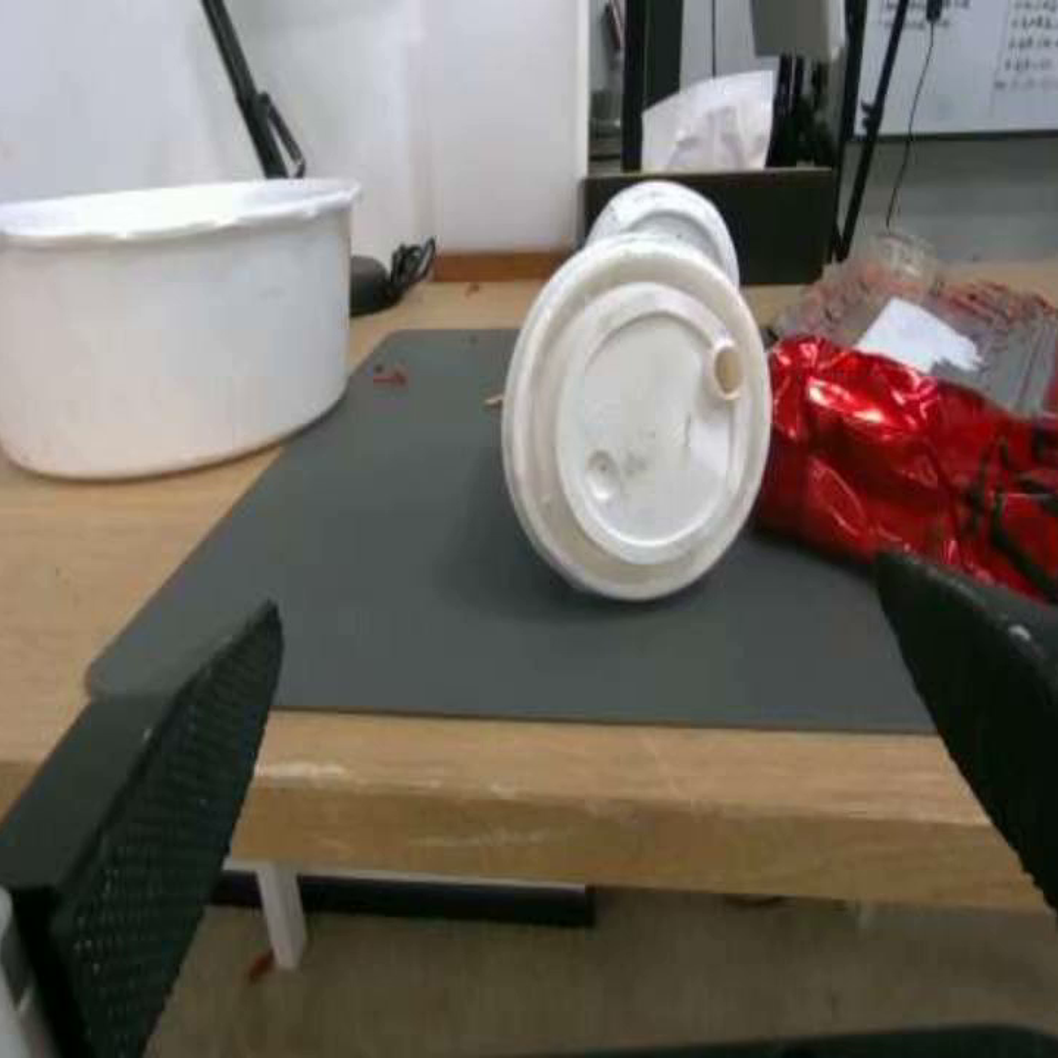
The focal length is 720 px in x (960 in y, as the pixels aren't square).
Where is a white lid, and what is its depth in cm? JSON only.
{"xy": [634, 438], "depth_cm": 22.2}
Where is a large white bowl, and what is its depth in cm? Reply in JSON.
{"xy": [144, 332], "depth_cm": 32.3}
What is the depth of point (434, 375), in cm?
48.0
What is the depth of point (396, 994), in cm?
103.8
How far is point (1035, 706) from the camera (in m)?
0.080
